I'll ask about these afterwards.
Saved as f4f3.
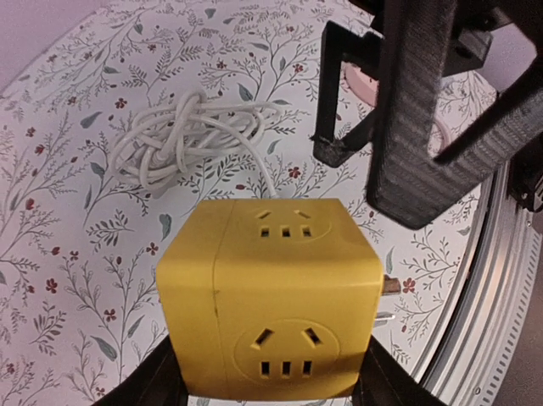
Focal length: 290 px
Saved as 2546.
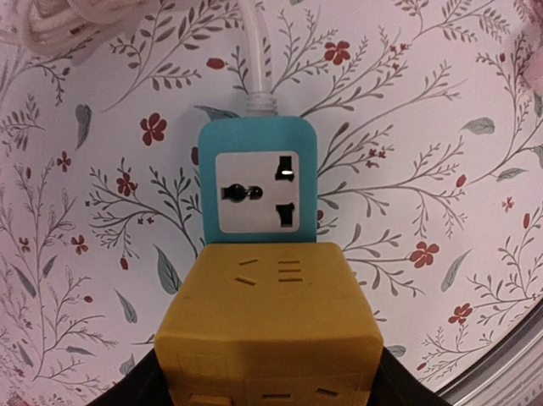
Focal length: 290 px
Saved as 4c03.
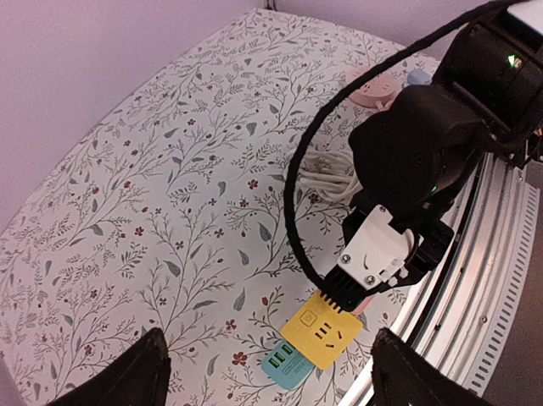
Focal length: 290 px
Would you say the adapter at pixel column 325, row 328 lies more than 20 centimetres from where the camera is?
Yes
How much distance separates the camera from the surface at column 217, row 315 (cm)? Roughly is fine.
35 centimetres
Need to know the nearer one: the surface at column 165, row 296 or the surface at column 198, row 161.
The surface at column 165, row 296
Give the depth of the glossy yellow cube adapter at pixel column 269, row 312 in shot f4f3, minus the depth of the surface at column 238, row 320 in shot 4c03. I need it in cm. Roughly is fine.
-28 centimetres
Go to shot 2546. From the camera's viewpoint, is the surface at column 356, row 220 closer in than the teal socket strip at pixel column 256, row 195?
No
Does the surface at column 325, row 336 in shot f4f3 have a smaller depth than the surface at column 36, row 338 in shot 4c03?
Yes
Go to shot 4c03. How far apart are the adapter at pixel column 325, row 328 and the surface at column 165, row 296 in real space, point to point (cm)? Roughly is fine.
24 centimetres
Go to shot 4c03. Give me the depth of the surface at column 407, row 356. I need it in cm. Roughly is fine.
7 centimetres
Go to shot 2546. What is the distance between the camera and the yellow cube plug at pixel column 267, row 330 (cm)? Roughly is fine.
7 centimetres
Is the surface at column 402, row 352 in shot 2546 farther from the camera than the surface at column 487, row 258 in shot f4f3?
No
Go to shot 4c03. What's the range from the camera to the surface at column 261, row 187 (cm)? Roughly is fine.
44 centimetres
